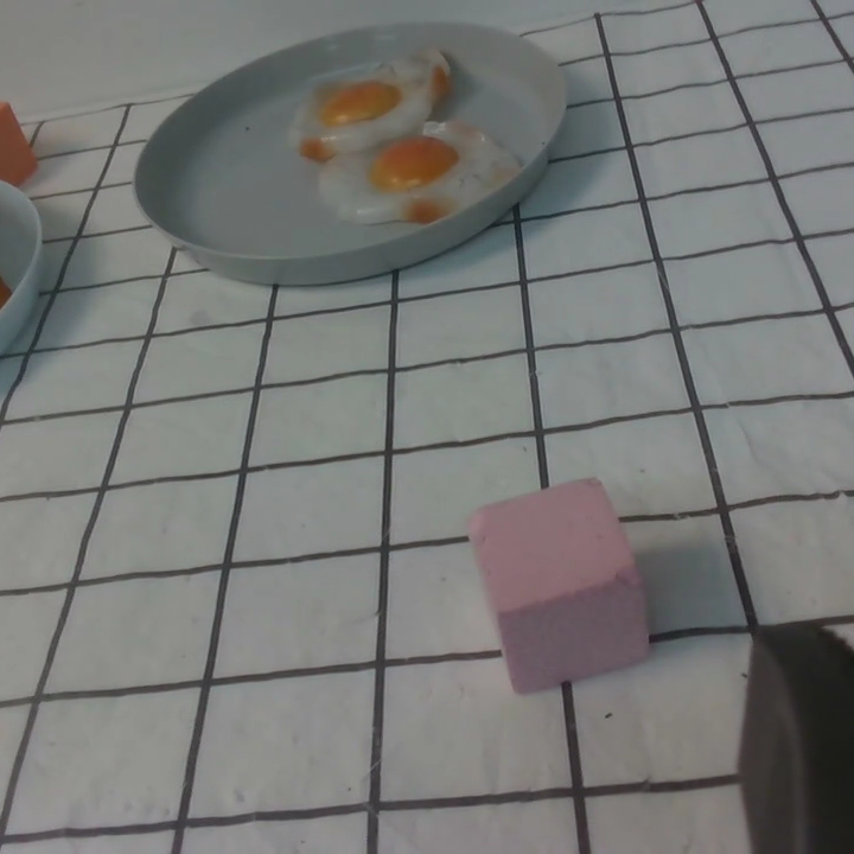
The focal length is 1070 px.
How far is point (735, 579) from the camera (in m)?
0.283
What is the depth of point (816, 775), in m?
0.086
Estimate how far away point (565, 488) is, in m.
0.267
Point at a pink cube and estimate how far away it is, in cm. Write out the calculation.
Pixel: (547, 535)
Edge pixels: (536, 494), (588, 675)
Apparent span = sqrt((588 - 536)^2 + (675 - 494)^2) = 188 px
True span: about 4.7 cm
Distance = focal length * true span / apparent span = 1070 * 4.7 / 188 = 26.8 cm
